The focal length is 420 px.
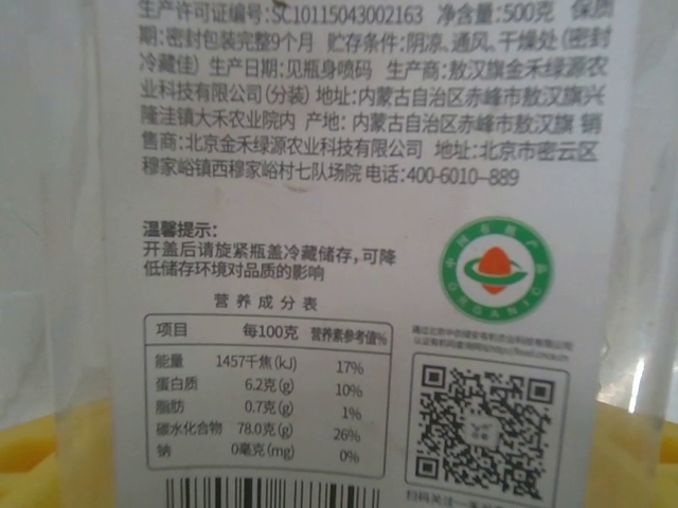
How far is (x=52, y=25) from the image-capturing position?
0.334 ft

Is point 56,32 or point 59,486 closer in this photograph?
point 59,486

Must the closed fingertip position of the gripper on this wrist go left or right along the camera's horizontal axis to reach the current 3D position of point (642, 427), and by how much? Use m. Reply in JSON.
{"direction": "right", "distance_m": 0.071}

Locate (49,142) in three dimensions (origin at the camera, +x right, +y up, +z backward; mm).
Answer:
(-72, 29, -105)

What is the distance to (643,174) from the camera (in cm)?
9.6

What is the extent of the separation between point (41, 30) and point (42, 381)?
0.302ft

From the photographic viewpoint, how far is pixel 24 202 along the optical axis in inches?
4.25

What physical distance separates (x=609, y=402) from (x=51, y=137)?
154 millimetres

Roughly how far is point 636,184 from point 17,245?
0.156m

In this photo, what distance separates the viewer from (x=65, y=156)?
10.4cm

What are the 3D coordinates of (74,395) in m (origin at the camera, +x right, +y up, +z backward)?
(-0.068, -0.037, -0.108)

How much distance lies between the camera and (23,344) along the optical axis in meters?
0.113

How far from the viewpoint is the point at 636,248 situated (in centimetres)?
10.0

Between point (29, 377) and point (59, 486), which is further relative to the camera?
point (29, 377)

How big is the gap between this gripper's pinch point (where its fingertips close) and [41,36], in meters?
0.116

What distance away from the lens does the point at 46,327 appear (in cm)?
11.2

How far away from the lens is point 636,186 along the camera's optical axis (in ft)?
0.317

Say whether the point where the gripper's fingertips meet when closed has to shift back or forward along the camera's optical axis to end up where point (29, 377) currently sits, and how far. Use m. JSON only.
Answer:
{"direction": "forward", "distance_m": 0.021}

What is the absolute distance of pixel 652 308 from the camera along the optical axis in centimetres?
9.9

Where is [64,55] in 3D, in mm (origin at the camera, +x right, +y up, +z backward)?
(-67, 50, -102)

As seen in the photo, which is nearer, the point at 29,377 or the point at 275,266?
the point at 275,266

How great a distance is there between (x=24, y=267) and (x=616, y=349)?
153 millimetres

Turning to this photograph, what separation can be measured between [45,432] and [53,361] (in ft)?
0.171

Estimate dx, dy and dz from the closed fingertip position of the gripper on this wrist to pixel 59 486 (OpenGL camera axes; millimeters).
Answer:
(-39, 3, 36)

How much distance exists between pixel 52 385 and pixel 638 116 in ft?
0.531
